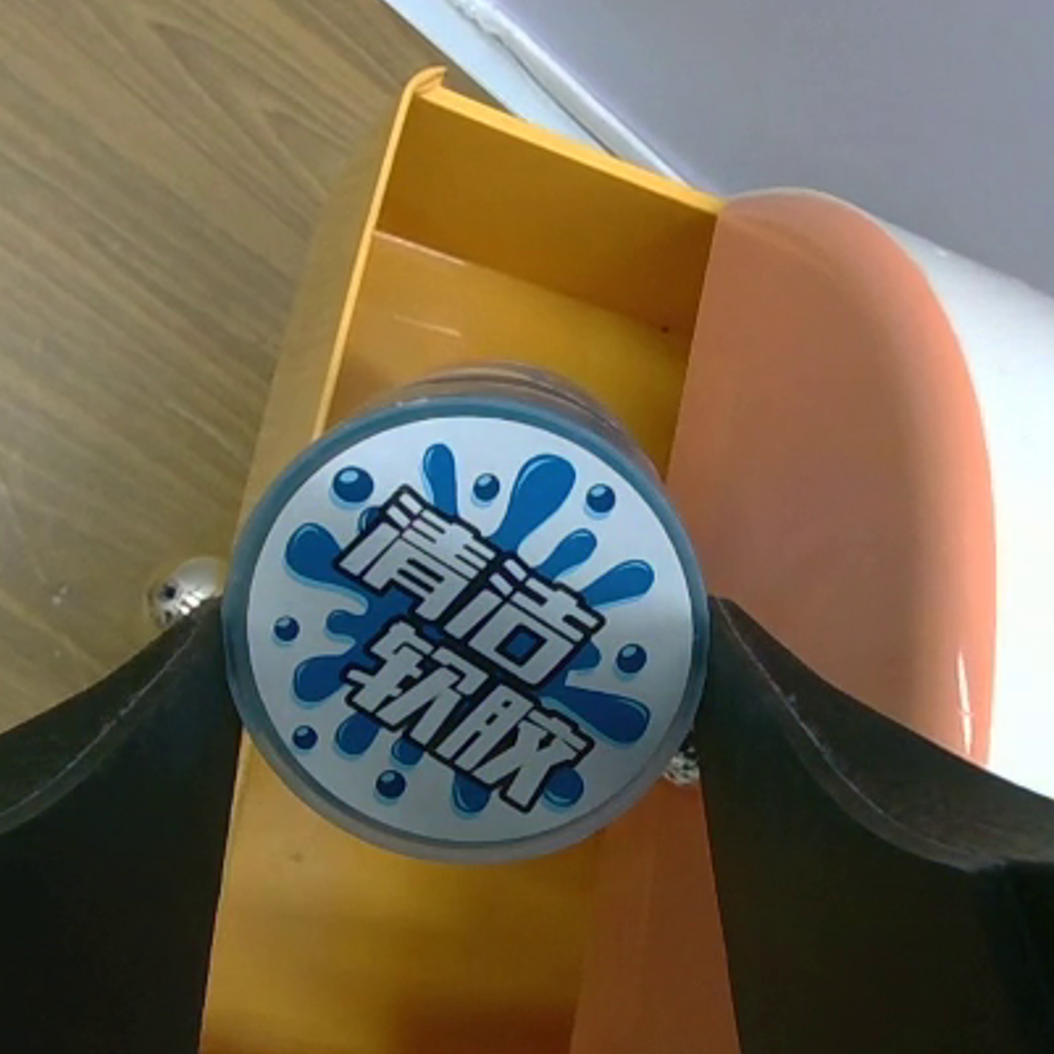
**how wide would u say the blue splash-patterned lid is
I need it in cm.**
6.0

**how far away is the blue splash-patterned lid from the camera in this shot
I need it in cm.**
12.7

